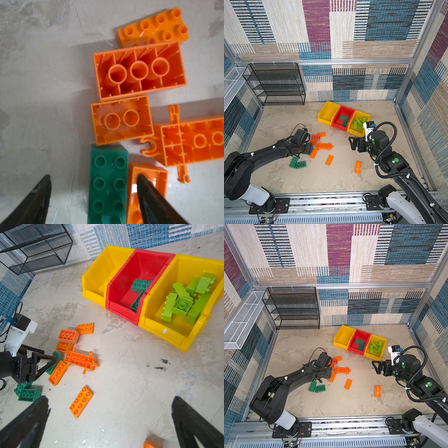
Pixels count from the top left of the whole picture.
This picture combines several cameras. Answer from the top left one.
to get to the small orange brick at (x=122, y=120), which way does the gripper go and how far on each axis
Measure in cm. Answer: It needs 3 cm to the right, 3 cm up and 3 cm forward.
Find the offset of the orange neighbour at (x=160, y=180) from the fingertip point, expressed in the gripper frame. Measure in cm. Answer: Roughly 6 cm to the right, 2 cm down and 1 cm forward.
